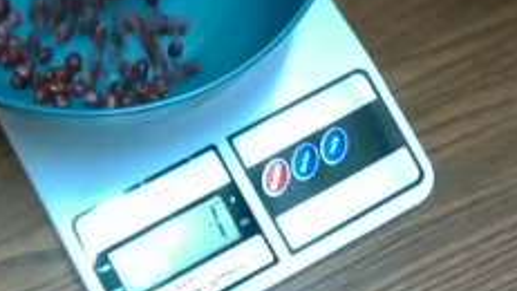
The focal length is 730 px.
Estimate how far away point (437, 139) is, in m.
0.33
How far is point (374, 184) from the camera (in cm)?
30.7
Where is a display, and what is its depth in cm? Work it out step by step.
Location: (195, 233)
Edges: (120, 275), (232, 214)
Size in pixels = √((232 − 120)² + (275 − 214)²) = 128 px
Actual size ≈ 5.2 cm
Distance = focal length × actual size / size in pixels = 730 × 5.2 / 128 = 29.7 cm
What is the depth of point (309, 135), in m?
0.31
